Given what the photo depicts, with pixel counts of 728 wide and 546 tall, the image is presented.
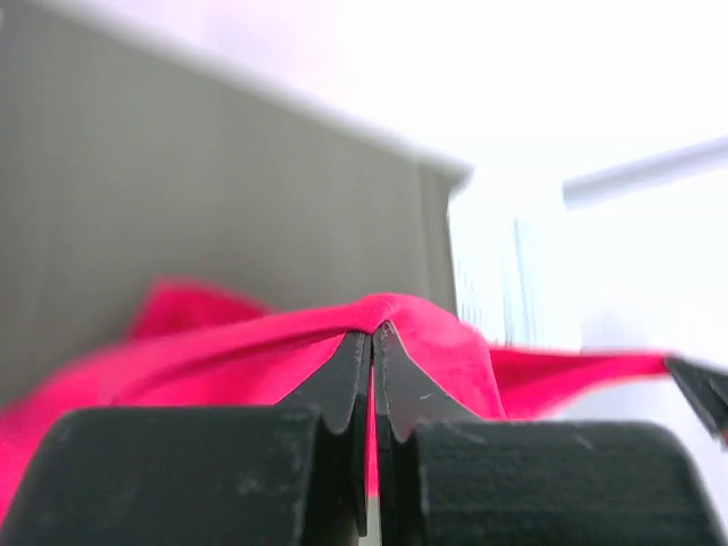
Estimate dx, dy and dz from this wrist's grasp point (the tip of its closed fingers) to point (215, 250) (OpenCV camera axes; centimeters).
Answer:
(-16.9, -4.4, 33.3)

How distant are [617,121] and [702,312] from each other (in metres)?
0.359

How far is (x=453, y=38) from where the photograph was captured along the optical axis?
47.1cm

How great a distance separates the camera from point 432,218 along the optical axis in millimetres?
745

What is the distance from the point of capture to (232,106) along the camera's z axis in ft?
1.713

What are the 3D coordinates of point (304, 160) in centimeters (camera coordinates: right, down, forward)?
(-8.6, -14.8, 58.1)

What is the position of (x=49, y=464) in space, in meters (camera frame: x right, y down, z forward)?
(-0.023, 0.014, 0.032)

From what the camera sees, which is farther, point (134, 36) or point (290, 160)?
point (290, 160)

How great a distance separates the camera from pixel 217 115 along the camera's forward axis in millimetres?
508

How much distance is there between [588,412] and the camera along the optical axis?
83.6cm

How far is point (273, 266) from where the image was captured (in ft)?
1.729

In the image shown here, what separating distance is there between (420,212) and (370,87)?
23.2cm

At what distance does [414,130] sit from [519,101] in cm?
15.2

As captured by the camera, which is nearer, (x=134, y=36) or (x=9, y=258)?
(x=9, y=258)

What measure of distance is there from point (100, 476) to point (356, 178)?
2.062 ft

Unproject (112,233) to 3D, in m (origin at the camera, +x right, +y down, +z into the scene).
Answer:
(-0.243, -0.038, 0.416)

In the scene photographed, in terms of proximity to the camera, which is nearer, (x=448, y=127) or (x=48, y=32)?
(x=48, y=32)

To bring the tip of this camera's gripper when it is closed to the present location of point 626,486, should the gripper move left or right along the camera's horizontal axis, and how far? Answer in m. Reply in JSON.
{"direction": "right", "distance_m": 0.017}

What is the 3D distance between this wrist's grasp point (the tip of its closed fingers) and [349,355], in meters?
0.040

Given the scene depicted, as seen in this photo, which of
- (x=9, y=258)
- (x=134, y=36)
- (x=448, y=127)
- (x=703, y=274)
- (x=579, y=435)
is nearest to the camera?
(x=579, y=435)

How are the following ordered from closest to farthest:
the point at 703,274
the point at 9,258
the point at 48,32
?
1. the point at 9,258
2. the point at 48,32
3. the point at 703,274

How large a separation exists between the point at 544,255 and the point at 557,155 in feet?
0.646

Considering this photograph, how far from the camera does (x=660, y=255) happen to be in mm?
790

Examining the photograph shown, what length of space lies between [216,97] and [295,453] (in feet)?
1.807

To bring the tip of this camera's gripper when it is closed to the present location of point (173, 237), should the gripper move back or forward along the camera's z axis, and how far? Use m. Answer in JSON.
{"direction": "forward", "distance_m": 0.305}

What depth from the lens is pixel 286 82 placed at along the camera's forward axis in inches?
21.20

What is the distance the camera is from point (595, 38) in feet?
1.557
